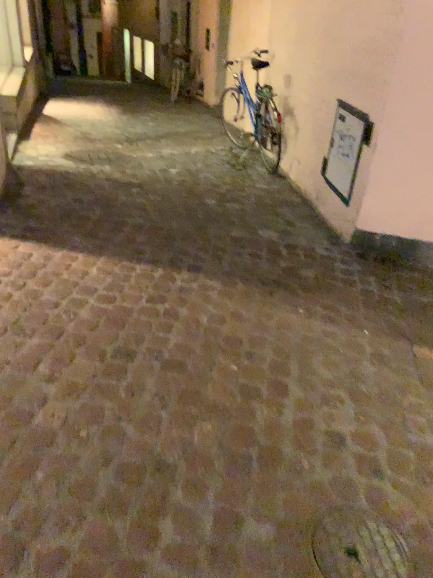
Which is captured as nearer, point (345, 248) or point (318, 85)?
point (345, 248)

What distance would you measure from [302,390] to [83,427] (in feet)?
2.71

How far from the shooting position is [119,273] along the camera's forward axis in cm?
249

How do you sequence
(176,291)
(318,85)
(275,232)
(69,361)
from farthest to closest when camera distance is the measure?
(318,85) > (275,232) > (176,291) > (69,361)

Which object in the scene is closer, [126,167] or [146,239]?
[146,239]

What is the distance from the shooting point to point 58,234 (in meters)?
2.83

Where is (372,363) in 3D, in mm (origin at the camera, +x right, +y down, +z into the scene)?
(676, 348, 2061)

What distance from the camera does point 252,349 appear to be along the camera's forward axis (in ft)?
6.72

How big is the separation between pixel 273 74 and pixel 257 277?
3119 mm

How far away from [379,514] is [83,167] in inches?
145

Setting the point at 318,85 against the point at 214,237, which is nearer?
the point at 214,237

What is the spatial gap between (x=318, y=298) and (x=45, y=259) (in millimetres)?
1451

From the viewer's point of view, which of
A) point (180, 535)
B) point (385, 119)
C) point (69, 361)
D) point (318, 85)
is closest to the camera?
point (180, 535)

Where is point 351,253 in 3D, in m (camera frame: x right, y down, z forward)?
(0.84, -0.18, 2.96)

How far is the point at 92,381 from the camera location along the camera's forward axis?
5.81 feet

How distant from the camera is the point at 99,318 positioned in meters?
2.12

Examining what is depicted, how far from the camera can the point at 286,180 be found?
425 cm

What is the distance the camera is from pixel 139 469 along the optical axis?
4.84 ft

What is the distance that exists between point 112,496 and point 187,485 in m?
0.22

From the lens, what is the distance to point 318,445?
1.64m

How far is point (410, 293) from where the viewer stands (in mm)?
2600

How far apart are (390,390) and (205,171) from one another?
3055 millimetres

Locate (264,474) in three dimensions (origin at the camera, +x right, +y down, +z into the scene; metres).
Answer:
(0.15, 0.61, 1.51)
